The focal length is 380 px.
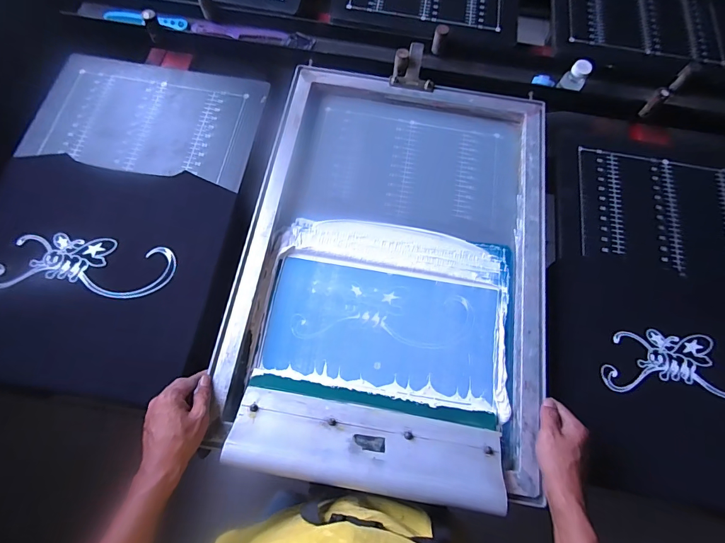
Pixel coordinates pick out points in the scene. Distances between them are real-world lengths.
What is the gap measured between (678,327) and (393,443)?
482mm

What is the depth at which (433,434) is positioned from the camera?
1.656 feet

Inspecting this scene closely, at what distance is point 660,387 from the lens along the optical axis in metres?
1.163

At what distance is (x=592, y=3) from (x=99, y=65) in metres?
1.016

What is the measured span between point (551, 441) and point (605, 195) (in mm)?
446

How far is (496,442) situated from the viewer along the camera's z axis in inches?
19.80

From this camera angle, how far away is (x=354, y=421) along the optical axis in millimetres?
506

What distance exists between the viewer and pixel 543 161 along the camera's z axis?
65.5cm

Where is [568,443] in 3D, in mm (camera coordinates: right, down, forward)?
(247, 206, 456)

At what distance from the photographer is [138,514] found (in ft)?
1.296

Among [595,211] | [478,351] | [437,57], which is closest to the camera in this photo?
[478,351]

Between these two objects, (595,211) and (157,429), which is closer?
(157,429)

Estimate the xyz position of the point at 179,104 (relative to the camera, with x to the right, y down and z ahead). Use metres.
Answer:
(-0.335, -0.307, 0.698)

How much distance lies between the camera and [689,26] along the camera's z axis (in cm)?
79.3

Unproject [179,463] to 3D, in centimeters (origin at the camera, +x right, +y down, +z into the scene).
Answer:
(-20.9, 21.9, 43.3)

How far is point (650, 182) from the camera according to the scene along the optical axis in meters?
0.681

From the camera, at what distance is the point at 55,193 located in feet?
2.061

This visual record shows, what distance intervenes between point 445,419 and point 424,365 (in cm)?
7.9

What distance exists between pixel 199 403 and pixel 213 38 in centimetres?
67.7

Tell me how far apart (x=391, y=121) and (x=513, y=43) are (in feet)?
1.089

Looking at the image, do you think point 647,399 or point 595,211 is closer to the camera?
point 595,211

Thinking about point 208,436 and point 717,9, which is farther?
point 717,9

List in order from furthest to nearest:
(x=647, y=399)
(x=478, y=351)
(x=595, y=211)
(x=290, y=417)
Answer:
1. (x=647, y=399)
2. (x=595, y=211)
3. (x=478, y=351)
4. (x=290, y=417)
